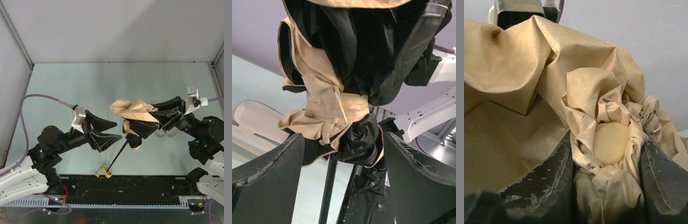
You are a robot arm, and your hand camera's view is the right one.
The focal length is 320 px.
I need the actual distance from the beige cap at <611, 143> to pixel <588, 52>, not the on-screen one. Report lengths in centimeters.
4.8 centimeters
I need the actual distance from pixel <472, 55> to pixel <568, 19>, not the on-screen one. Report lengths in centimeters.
63.1 centimeters
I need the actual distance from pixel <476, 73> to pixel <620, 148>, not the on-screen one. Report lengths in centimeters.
8.3 centimeters
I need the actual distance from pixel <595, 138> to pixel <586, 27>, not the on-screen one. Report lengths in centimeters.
69.0 centimeters
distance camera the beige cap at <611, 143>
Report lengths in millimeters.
116 millimeters
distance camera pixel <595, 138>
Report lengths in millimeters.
117 millimeters
